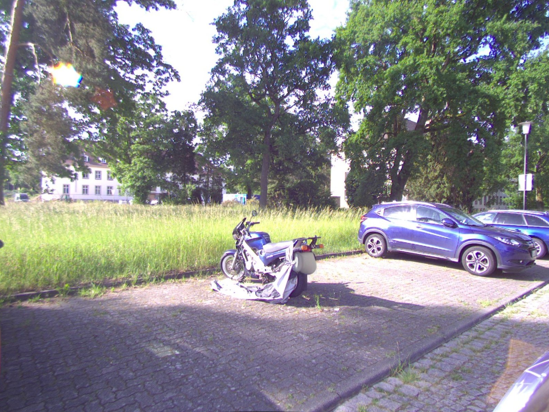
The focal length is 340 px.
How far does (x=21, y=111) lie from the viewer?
63.1 ft

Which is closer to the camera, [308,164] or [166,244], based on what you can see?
[166,244]

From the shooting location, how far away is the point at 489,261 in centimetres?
775

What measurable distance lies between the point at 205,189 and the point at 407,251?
135 feet

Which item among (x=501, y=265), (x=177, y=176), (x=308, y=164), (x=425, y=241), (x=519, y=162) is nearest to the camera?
(x=501, y=265)

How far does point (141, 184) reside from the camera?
45.0 metres

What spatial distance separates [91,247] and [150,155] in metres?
46.6

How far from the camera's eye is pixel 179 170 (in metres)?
50.9

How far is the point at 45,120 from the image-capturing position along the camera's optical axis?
55.0ft

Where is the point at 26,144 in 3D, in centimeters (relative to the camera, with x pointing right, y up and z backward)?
(-1247, 299, -1667)

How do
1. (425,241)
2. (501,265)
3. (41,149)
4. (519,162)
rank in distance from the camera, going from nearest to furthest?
1. (501,265)
2. (425,241)
3. (41,149)
4. (519,162)

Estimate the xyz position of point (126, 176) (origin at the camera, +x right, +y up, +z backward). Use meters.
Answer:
(-19.97, 3.88, -45.33)

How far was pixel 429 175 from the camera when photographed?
45610 mm

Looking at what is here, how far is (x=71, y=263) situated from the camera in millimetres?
5733

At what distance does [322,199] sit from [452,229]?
27.1 metres

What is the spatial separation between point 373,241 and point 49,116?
639 inches

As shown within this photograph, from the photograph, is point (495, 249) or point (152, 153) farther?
point (152, 153)

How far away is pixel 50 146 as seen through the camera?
17593 millimetres

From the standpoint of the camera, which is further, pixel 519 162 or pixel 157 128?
pixel 519 162

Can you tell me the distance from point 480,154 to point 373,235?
2161cm

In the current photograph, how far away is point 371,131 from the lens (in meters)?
33.4

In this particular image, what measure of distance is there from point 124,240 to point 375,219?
6.68 m

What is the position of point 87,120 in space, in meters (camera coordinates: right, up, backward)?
(-14.02, 6.14, -24.95)
